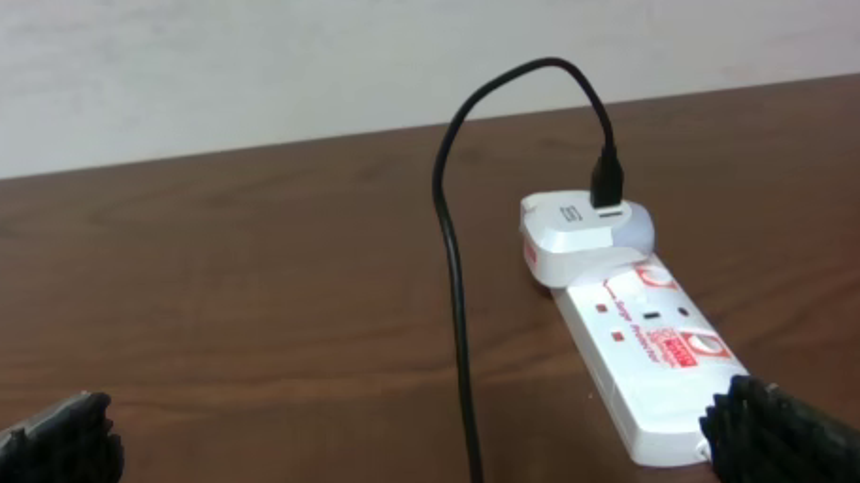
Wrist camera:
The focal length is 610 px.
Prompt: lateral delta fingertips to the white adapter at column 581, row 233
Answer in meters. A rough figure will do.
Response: right: 0.10 m

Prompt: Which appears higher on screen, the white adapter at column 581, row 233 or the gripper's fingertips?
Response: the white adapter at column 581, row 233

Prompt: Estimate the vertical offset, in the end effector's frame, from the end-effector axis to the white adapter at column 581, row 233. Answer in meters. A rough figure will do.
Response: down: 0.07 m

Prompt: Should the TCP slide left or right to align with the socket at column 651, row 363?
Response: right

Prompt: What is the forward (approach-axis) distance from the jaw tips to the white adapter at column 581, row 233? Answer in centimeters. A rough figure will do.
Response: 22 cm

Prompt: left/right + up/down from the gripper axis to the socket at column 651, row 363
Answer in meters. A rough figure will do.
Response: right: 0.12 m / down: 0.11 m

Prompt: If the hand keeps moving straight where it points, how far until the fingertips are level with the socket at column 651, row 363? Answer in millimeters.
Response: 159 mm

